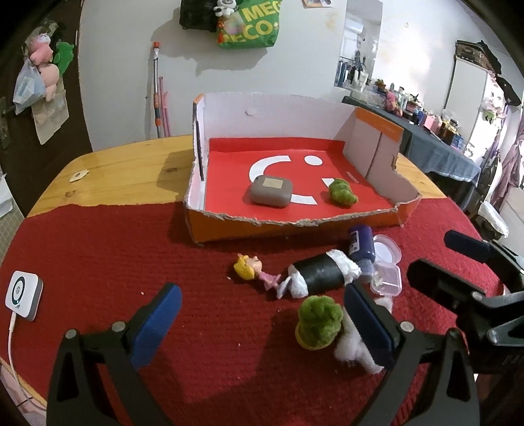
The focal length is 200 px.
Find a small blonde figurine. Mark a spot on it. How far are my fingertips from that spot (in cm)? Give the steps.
Where the fingertips would meet: pixel (262, 279), depth ≈ 13.1 cm
Small blonde figurine: pixel (248, 268), depth ≈ 15.6 cm
Ahead = object depth - fingertip depth = 15.6 - 13.1 = 2.5 cm
Right of the fingertips ≈ -1.1 cm
Down from the fingertips ≈ -0.2 cm
Distance = sqrt(ahead^2 + right^2 + down^2) = sqrt(2.5^2 + (-1.1)^2 + (-0.2)^2) = 2.7 cm
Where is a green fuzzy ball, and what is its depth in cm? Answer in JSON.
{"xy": [319, 312], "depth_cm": 11.8}
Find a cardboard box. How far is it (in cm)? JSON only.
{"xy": [370, 139], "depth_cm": 28.3}
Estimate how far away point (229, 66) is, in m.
0.885
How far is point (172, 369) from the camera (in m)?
0.107
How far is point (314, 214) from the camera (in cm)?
22.4
